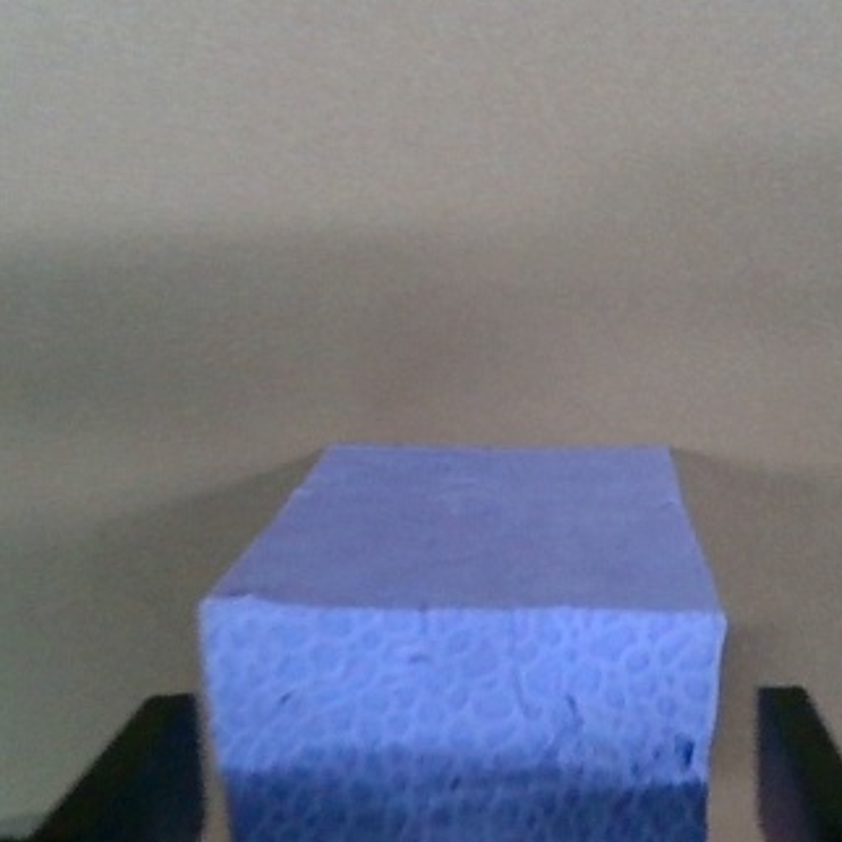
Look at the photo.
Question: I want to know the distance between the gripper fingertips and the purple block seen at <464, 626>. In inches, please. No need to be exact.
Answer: 2 inches

